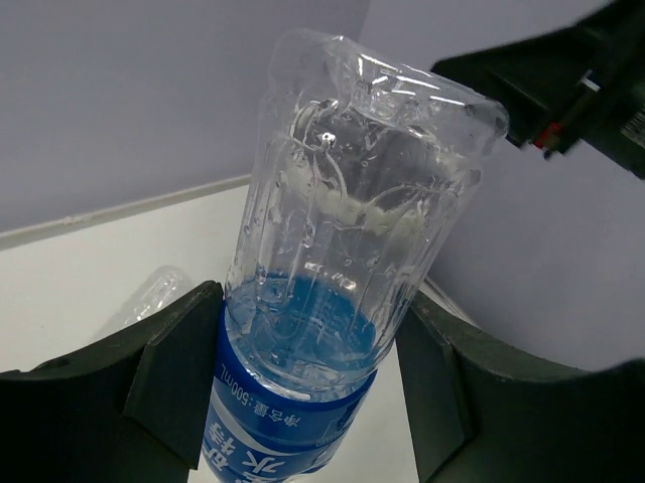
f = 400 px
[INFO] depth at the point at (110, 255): 63 cm.
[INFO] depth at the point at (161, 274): 63 cm.
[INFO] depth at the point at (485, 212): 69 cm.
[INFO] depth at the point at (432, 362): 10 cm.
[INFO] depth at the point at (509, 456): 6 cm.
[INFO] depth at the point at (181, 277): 64 cm.
